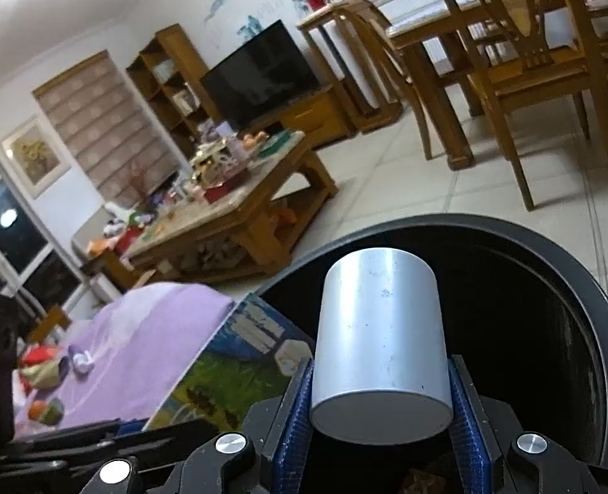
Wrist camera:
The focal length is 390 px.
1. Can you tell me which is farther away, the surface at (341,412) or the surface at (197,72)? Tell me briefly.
Looks like the surface at (197,72).
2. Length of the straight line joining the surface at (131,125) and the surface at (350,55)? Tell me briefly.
About 266 cm, straight-line.
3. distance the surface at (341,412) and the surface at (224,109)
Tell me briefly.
Roughly 424 cm.
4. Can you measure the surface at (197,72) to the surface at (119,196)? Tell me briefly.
I get 159 cm.
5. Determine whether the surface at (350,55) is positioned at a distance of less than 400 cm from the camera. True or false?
true
